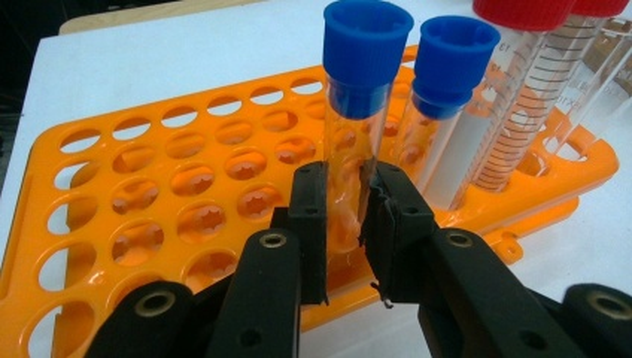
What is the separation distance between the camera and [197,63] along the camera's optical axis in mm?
281

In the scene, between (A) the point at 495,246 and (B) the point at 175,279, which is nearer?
(B) the point at 175,279

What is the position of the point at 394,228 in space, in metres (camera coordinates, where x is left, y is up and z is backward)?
(-0.018, -0.011, -0.075)

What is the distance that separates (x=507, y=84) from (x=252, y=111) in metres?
0.113

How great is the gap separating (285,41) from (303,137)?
195 millimetres

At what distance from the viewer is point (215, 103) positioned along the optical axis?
0.553 feet

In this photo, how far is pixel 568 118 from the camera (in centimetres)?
12.3

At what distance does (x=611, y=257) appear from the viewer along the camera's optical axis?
162 millimetres

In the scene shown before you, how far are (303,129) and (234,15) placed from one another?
256 millimetres

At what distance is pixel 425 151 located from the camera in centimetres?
8.3

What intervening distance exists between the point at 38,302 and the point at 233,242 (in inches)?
2.44

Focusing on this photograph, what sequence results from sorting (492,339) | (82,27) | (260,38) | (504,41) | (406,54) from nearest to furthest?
(492,339) < (504,41) < (406,54) < (260,38) < (82,27)

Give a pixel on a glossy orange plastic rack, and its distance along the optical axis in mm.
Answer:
(149, 194), 134 mm

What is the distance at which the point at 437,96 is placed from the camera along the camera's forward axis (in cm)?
6.7

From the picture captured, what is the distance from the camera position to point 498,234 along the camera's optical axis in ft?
0.476

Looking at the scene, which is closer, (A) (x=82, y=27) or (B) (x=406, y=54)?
(B) (x=406, y=54)

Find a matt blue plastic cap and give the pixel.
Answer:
(365, 35)

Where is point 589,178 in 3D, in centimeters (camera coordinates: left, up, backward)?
(-11.5, 0.1, -13.5)

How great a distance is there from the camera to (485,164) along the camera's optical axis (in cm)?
12.1
